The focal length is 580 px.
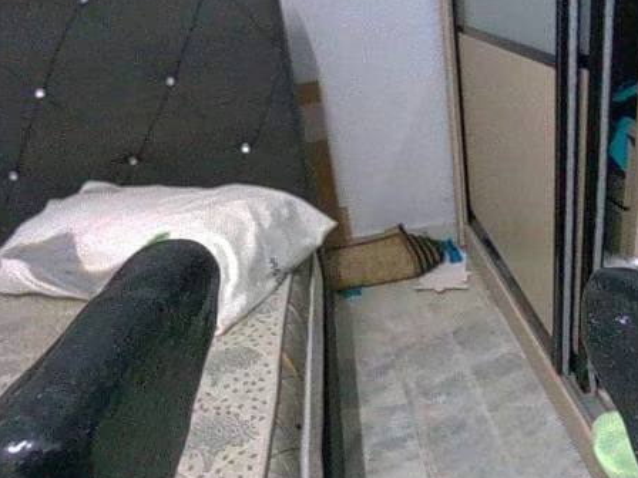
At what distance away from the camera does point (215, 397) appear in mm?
783

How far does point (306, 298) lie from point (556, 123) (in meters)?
0.53

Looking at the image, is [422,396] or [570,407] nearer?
[570,407]

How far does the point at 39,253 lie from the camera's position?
3.749ft

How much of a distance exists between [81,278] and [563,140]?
87.5 centimetres

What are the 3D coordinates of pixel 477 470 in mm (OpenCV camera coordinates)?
(294, 429, 1051)

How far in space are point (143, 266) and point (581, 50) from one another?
3.104 ft

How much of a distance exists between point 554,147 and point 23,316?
39.48 inches

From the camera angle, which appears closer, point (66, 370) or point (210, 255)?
point (66, 370)

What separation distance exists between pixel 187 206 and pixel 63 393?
3.309ft

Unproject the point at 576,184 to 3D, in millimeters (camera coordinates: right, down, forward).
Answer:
(431, -92, 945)

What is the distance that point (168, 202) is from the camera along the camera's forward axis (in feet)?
3.57

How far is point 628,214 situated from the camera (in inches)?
39.81

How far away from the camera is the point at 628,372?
86 mm

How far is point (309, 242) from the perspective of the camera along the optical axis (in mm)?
1102

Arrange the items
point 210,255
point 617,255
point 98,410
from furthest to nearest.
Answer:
1. point 617,255
2. point 210,255
3. point 98,410

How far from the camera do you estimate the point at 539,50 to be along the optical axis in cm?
103.0

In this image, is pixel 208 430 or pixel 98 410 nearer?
pixel 98 410

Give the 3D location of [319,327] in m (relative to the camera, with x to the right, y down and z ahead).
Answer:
(0.002, 0.156, 1.021)

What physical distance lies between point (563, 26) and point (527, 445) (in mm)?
756

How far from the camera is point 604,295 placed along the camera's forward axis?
93 mm

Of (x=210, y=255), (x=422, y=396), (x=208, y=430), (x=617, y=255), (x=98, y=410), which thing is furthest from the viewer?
(x=422, y=396)

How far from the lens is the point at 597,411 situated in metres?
1.02
